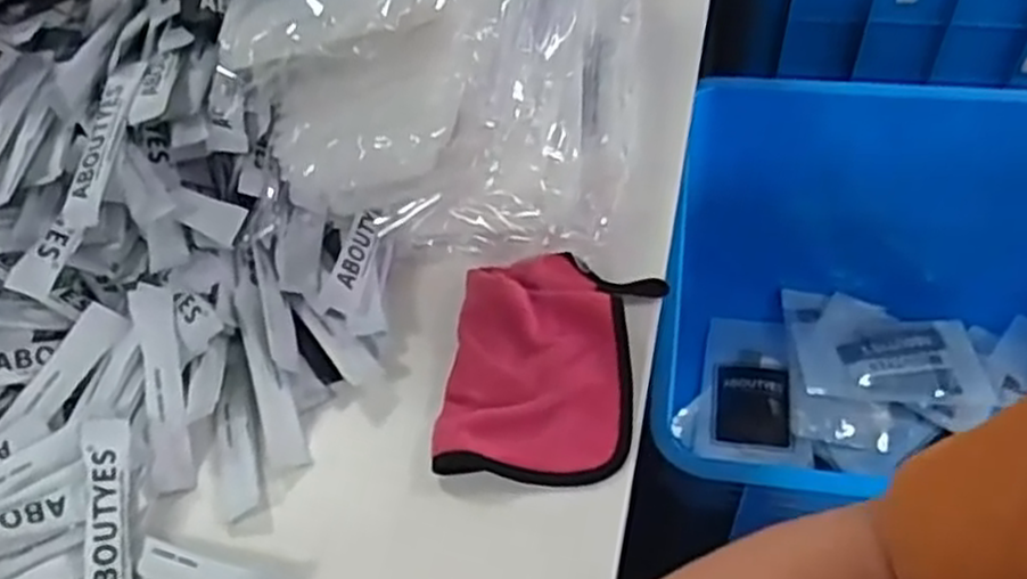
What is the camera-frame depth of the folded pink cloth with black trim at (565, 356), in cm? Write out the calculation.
Opposite edges: (571, 253), (521, 482)
Actual size across the line of sight ~ 14.0 cm
Apparent size = sqrt((571 - 521)**2 + (482 - 253)**2) = 234 px
Focal length ~ 890 px
Distance = focal length * actual size / apparent size = 890 * 14.0 / 234 = 53.2 cm
